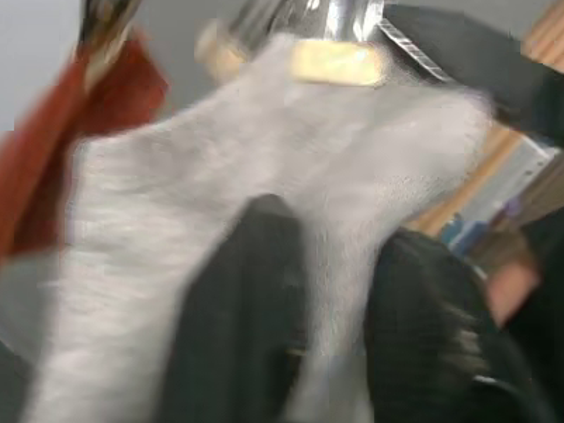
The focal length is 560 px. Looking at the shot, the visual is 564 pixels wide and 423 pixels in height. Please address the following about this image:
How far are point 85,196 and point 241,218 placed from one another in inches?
1.63

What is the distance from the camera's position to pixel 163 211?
114 millimetres

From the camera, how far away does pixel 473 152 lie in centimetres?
10.3

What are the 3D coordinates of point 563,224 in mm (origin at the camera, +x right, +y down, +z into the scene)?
(463, 21, 905)

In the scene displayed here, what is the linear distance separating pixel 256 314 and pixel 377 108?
0.209 feet

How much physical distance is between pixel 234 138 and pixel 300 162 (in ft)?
0.06

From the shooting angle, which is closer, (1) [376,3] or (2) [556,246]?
(1) [376,3]

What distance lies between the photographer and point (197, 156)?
125mm

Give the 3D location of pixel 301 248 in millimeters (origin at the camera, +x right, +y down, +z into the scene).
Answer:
(3, 6, 85)

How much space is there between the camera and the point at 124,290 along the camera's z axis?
101mm

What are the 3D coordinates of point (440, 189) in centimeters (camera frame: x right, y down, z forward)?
(2.9, -0.4, 10.0)

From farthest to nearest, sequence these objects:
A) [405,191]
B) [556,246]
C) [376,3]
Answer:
[556,246] > [376,3] > [405,191]

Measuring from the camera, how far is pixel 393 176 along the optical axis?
0.328 feet

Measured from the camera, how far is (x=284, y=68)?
13.2 centimetres

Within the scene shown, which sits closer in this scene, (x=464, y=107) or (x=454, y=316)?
(x=454, y=316)

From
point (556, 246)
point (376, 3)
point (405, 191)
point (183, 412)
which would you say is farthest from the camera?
point (556, 246)

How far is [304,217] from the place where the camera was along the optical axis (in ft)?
0.32

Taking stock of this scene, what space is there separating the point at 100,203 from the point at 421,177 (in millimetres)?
64

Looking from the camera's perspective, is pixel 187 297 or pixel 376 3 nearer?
pixel 187 297

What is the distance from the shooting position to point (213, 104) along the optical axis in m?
0.13

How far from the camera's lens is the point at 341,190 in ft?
0.33
